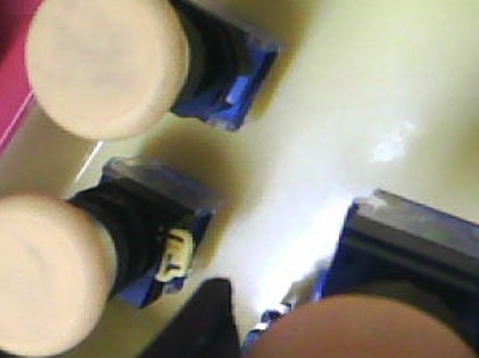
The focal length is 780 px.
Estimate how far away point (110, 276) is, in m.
0.191
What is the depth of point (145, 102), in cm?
17.7
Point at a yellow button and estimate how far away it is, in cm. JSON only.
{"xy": [109, 54], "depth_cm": 17.9}
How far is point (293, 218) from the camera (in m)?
0.252
